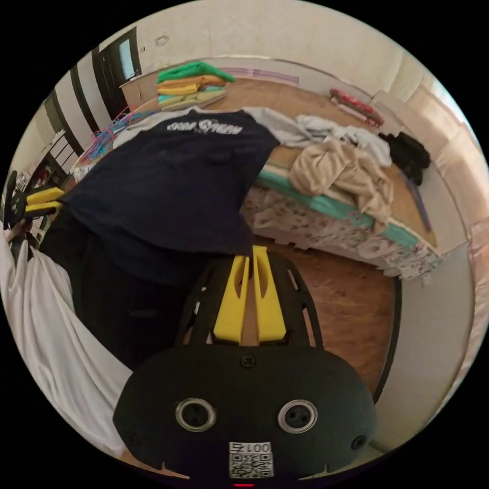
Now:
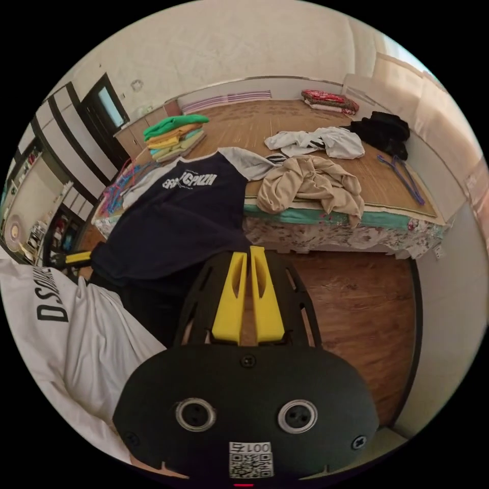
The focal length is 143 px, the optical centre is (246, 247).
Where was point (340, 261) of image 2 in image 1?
[334, 264]
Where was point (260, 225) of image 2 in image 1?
[278, 206]
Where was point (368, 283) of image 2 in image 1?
[356, 293]
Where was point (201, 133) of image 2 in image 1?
[222, 93]
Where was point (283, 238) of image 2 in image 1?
[296, 227]
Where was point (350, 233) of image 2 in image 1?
[364, 239]
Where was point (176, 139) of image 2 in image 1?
[195, 87]
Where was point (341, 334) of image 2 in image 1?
[324, 339]
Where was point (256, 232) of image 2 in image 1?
[269, 213]
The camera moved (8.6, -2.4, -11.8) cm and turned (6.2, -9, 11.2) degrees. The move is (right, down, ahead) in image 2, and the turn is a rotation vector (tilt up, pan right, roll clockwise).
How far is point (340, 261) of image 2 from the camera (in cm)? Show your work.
Same point in image 1: (334, 264)
Lens distortion: too large to triangulate
Depth ≈ 80.8 cm
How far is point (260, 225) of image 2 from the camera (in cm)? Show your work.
Same point in image 1: (278, 206)
Lens distortion: small
With the camera's turn undone = (278, 206) rotated by (-6.2, 9, -11.2) degrees = (294, 213)
Disparity in x = 294 - 260 = 34 px
Pixels from centre = 294 - 246 = 48 px
Depth = (focal length × move right - pixels from centre × move ahead) / disparity = (143 × 8.6 - 48 × (-11.8)) / 34 = (1229.8 - (-566.4)) / 34 = 1796.2 / 34 = 52.8 cm
